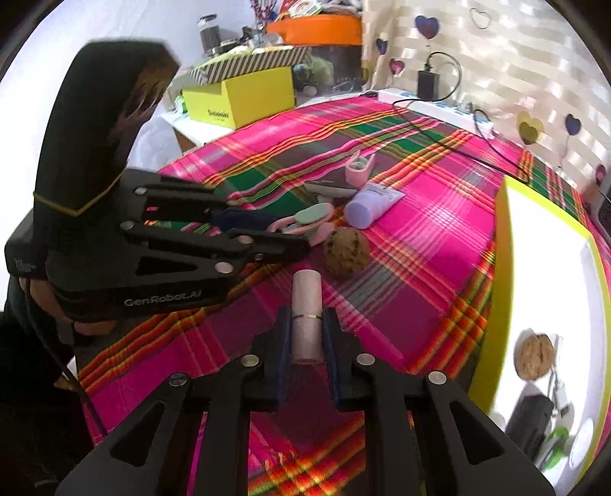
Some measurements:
deeper object, the spot at pixel (406, 155) vs the spot at pixel (469, 108)	spot at pixel (469, 108)
the pink tube at pixel (307, 305) camera range (centimetres)	11.7
nearer item, the spot at pixel (316, 413) vs the spot at pixel (273, 111)	spot at pixel (316, 413)
